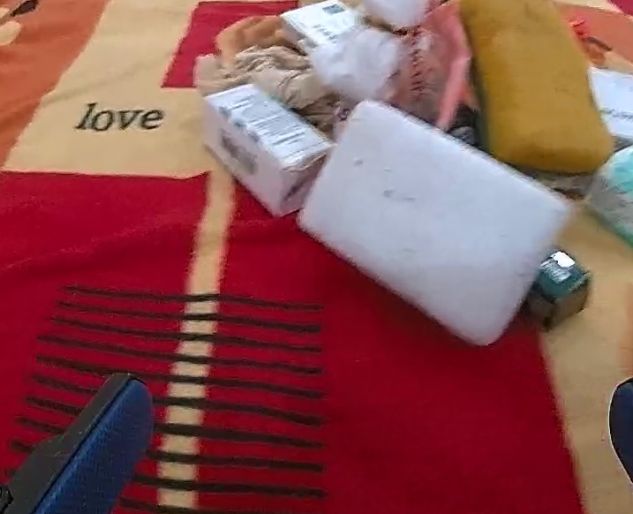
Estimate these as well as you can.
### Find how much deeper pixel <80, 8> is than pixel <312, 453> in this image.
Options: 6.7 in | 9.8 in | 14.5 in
9.8 in

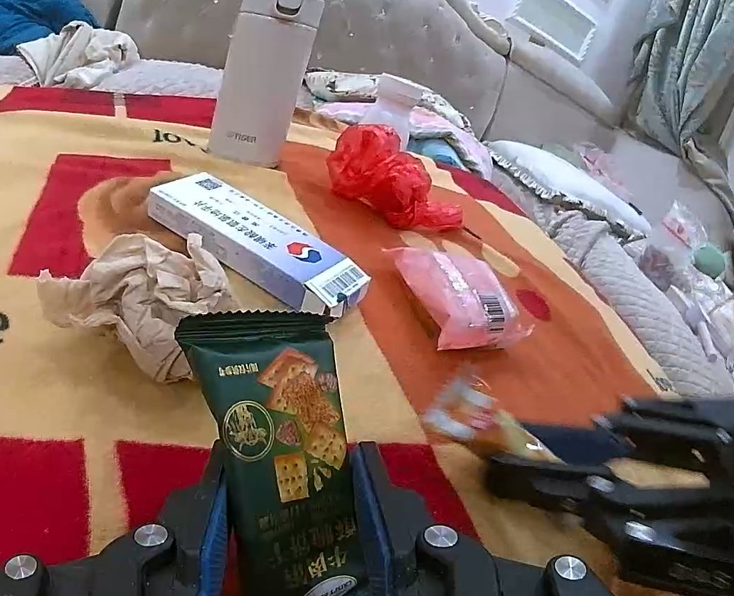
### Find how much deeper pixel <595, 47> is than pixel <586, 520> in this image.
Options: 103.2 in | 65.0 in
65.0 in

